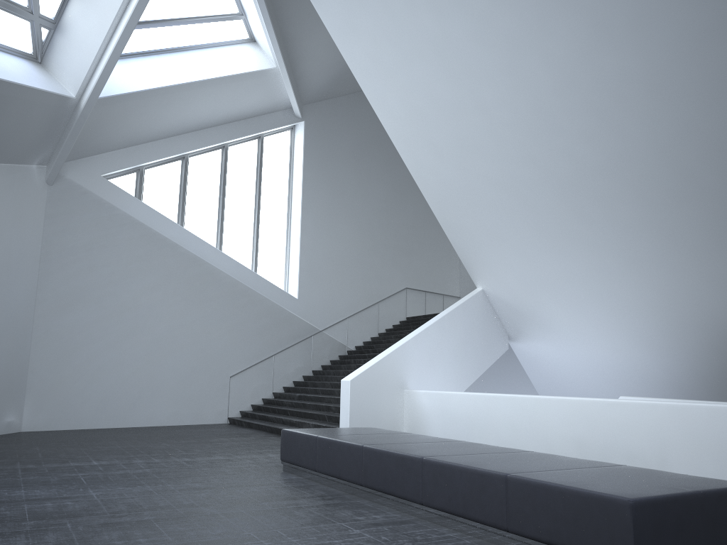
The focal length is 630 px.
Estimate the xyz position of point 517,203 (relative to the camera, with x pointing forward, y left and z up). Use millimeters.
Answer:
(12268, -3009, 1349)

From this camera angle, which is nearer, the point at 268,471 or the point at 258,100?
the point at 268,471

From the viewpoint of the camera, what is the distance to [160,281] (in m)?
16.4

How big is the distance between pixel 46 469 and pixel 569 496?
23.2 feet

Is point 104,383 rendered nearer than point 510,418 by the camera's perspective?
No

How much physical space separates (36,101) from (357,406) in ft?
27.9

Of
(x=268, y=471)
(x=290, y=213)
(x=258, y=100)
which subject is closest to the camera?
(x=268, y=471)

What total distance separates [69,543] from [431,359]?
10.0m

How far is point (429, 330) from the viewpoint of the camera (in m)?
14.2

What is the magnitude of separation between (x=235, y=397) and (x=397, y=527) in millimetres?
12727

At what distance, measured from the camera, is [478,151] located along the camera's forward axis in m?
11.9

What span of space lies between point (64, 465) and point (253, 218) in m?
11.4

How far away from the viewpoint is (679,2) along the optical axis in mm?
6925

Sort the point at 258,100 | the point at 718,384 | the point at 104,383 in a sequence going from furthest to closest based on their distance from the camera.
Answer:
the point at 258,100 > the point at 104,383 > the point at 718,384

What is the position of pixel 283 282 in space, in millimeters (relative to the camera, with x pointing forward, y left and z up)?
(20025, 2540, -327)

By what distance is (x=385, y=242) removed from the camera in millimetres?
22835

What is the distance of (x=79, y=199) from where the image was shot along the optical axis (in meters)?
15.1

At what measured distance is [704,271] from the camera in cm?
996

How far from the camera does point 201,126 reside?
57.6ft

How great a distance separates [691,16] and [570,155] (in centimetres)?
331

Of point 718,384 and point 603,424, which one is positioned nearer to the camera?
point 603,424

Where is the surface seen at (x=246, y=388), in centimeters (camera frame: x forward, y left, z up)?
(1793, 333, -331)

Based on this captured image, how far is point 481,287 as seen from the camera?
1655cm
